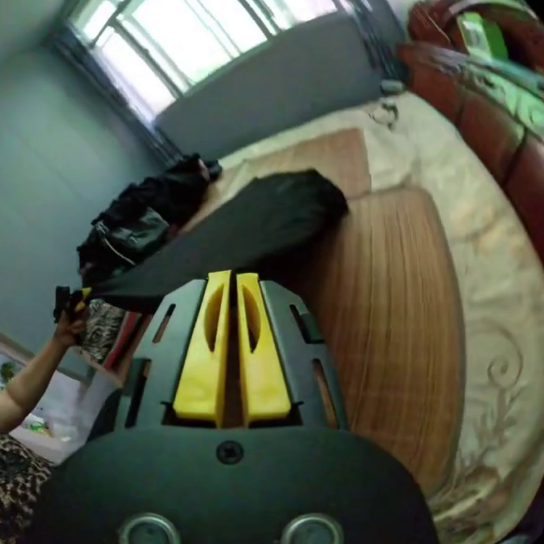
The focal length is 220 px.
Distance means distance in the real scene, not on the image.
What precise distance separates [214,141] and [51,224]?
2283mm

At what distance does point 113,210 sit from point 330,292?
1632mm

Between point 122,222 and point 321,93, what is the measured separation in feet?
7.356

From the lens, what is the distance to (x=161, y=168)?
2933 millimetres

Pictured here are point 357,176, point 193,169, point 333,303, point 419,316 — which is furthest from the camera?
point 193,169

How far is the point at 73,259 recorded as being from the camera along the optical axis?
1953 millimetres

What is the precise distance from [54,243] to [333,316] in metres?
2.888

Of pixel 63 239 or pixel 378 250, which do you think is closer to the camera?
pixel 378 250

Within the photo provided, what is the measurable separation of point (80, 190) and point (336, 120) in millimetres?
2879

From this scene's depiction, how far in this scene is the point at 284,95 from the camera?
2.008 metres

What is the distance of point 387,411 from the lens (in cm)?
40.1

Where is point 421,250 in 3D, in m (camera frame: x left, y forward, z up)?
(-0.453, 0.606, 0.068)

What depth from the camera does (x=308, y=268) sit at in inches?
29.74

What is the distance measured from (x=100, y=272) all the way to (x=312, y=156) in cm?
163.0

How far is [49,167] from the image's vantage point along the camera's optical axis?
1647mm

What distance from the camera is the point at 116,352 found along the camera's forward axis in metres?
0.875

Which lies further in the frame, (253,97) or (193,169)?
(253,97)

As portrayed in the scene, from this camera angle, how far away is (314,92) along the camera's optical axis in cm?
191.5

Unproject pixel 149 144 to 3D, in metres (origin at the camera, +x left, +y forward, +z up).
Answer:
(1.749, 2.714, 1.941)

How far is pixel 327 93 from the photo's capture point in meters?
1.886

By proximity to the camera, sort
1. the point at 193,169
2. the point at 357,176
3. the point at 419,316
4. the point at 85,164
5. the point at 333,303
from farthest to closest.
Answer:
the point at 85,164
the point at 193,169
the point at 357,176
the point at 333,303
the point at 419,316

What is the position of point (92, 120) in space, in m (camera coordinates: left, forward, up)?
(2.345, 2.035, 2.166)

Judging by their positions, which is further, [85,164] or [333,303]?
[85,164]
